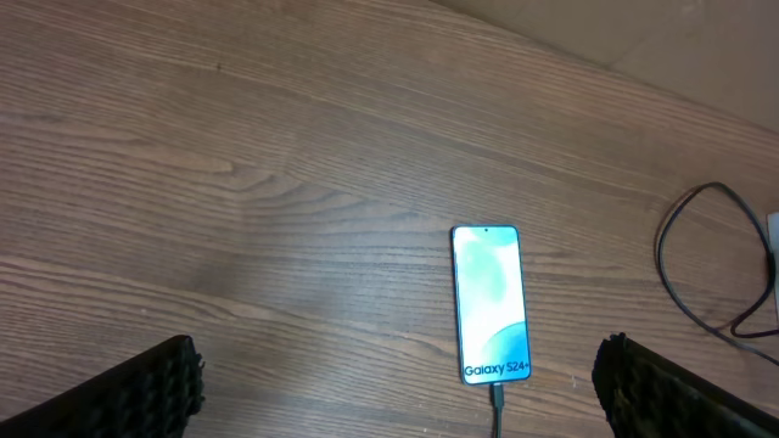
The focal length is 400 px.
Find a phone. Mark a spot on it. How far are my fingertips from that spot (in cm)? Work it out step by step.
Where the fingertips would meet: pixel (386, 359), depth ≈ 9.5 cm
Phone: pixel (485, 243), depth ≈ 41.3 cm
Ahead = object depth - fingertip depth = 41.3 - 9.5 = 31.8 cm
Right of the fingertips ≈ 9.9 cm
Down from the fingertips ≈ -0.8 cm
Distance = √(ahead² + right² + down²) = √(31.8² + 9.9² + (-0.8)²) = 33.3 cm
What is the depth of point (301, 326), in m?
0.362
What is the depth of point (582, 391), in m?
0.420
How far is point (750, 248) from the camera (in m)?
0.517
